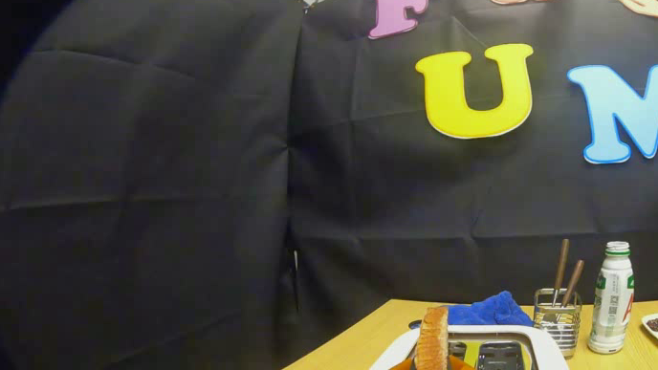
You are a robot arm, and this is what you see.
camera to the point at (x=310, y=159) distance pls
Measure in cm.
The distance between the lens and the point at (x=310, y=159) is 96.7 cm.
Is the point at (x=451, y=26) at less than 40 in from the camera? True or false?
true
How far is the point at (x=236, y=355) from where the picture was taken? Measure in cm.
Along the camera's viewing axis, the point at (x=236, y=355) is 72.0 cm out.
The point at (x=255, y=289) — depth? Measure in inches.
The z-distance from the camera to the point at (x=255, y=289) is 32.8 in.
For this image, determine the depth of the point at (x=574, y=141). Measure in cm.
In this image, the depth of the point at (x=574, y=141) is roughly 54.2 cm.
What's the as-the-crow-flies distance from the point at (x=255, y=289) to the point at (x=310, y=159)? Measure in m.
The real-world distance between the point at (x=255, y=289) and the point at (x=310, y=159) is approximately 0.461 m.
